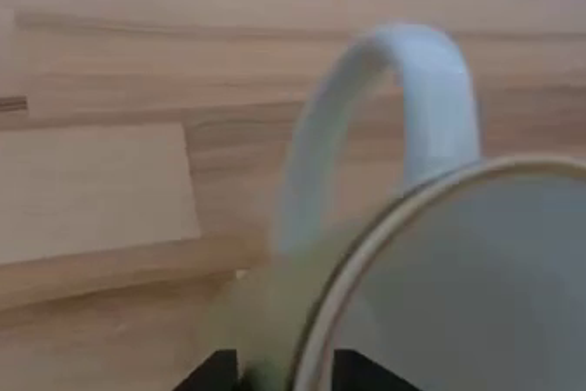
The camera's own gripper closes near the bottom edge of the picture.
Along the tool's pointing axis, how far past the tip is the mug at (x=520, y=289)? (in inches) 1.0in
Give the lateral move that would center the gripper on the handle at (x=343, y=89). (in inches) 0.6in right
For the handle at (x=343, y=89), give the up-or-down offset from the gripper's boresight in the wrist image. (in inches) 2.1in up
How far is it, along the gripper's heading, from the fingertips to the handle at (x=343, y=89)? (in inches) 2.1in
